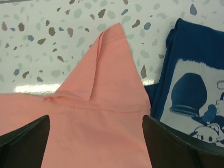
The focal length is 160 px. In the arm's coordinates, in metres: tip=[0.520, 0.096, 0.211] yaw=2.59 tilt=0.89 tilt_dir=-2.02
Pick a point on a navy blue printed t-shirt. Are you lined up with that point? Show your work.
Navy blue printed t-shirt: pixel (191, 81)
Going straight down, the gripper lands at: (108, 109)
Gap right in the image ≈ 0.152 m
Gap up in the image ≈ 0.052 m
Image right, in the arm's axes = (cos(yaw), sin(yaw)) = (cos(2.59), sin(2.59)) = (-0.852, 0.524)
Image up, in the arm's axes = (-sin(yaw), cos(yaw)) = (-0.524, -0.852)
Move = gap right × image right + gap up × image up = 0.152 × (-0.852, 0.524) + 0.052 × (-0.524, -0.852) = (-0.157, 0.035) m
New position = tip + move = (0.520, 0.096) + (-0.157, 0.035) = (0.363, 0.131) m
Length of the move = √((-0.157)² + 0.035²) = 0.161 m
Lined up (within 0.02 m)? 0.161 ≥ 0.02, so no
